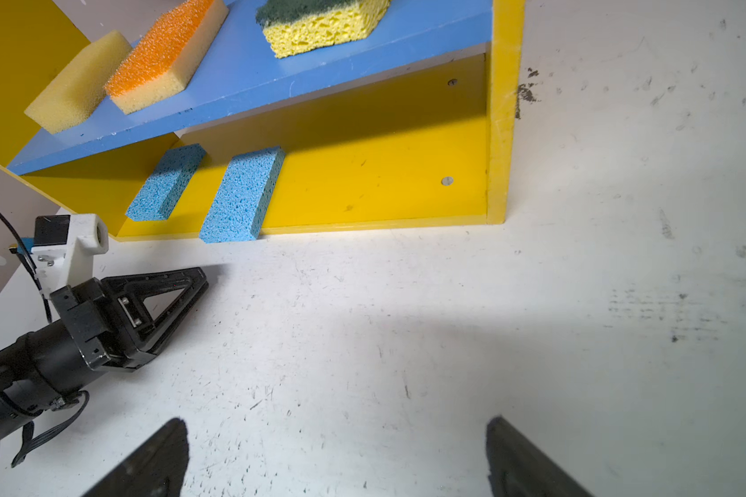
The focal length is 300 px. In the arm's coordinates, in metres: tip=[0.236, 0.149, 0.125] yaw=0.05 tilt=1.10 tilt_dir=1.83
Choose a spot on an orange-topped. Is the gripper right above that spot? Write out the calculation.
Orange-topped: at (155, 73)
Going straight down, the gripper lands at: (408, 458)
Gap right in the picture ≈ -0.125 m
Gap up in the picture ≈ 0.218 m
Picture right, in the arm's axes = (cos(yaw), sin(yaw)) = (cos(0.05), sin(0.05)) = (0.999, 0.050)
Picture up, in the arm's axes = (-sin(yaw), cos(yaw)) = (-0.050, 0.999)
Move = gap right * picture right + gap up * picture up = -0.125 * (0.999, 0.050) + 0.218 * (-0.050, 0.999) = (-0.136, 0.212) m
Goal = tip + move = (0.236, 0.149) + (-0.136, 0.212) = (0.100, 0.361) m
Length of the move = sqrt((-0.136)^2 + 0.212^2) = 0.252 m
Lined up (within 0.02 m)? 0.252 >= 0.02, so no
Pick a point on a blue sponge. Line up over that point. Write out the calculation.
Blue sponge: at (155, 201)
Going straight down, the gripper lands at: (408, 458)
Gap right in the picture ≈ -0.302 m
Gap up in the picture ≈ 0.281 m
Picture right, in the arm's axes = (cos(yaw), sin(yaw)) = (cos(0.05), sin(0.05)) = (0.999, 0.050)
Picture up, in the arm's axes = (-sin(yaw), cos(yaw)) = (-0.050, 0.999)
Move = gap right * picture right + gap up * picture up = -0.302 * (0.999, 0.050) + 0.281 * (-0.050, 0.999) = (-0.316, 0.266) m
Goal = tip + move = (0.236, 0.149) + (-0.316, 0.266) = (-0.080, 0.415) m
Length of the move = sqrt((-0.316)^2 + 0.266^2) = 0.413 m
Lined up before moving (within 0.02 m)? 0.413 >= 0.02, so no
